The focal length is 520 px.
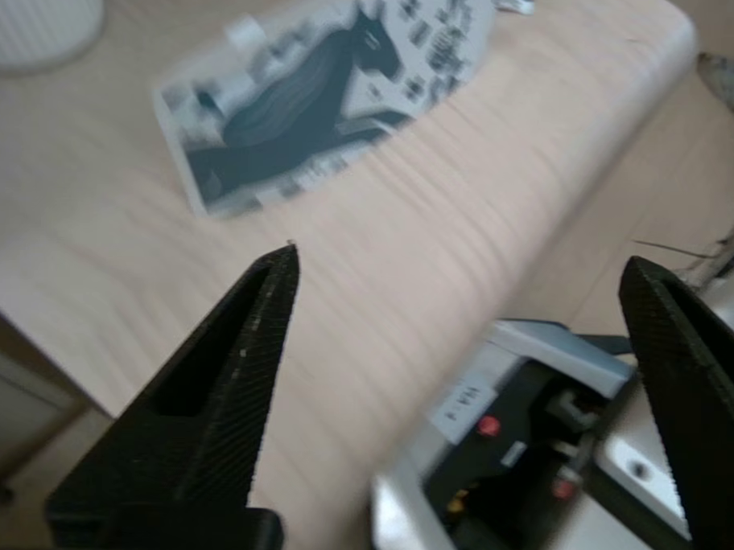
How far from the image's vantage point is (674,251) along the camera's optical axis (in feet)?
4.084

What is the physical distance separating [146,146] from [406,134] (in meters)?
0.141

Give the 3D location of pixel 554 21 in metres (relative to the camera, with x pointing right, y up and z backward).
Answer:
(0.136, 0.184, -0.366)

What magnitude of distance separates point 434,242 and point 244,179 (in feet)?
0.328

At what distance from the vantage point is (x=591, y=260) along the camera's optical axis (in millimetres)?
1217

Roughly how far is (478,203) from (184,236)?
0.508 feet

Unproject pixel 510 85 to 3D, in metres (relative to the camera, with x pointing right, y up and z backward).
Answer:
(0.094, 0.124, -0.333)

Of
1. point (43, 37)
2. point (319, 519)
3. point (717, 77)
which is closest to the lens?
point (319, 519)

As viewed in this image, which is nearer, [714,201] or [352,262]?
[352,262]

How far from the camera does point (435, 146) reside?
0.305m

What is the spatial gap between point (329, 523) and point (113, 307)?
137mm

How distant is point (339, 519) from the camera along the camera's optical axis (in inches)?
9.10

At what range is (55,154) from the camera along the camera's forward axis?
0.921ft

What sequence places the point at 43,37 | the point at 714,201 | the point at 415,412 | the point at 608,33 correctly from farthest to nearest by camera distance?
the point at 714,201 > the point at 608,33 > the point at 43,37 > the point at 415,412

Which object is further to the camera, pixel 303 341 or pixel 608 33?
pixel 608 33

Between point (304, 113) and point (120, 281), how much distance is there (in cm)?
11.6

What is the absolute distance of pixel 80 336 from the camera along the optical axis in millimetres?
242

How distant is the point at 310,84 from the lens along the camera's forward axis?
24.0 centimetres

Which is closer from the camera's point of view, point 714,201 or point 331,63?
point 331,63

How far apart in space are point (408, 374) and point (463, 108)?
0.172m

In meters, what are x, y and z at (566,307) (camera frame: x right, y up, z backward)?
(0.457, -0.075, -1.157)

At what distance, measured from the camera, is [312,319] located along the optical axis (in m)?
0.251

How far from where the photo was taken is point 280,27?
21.2cm
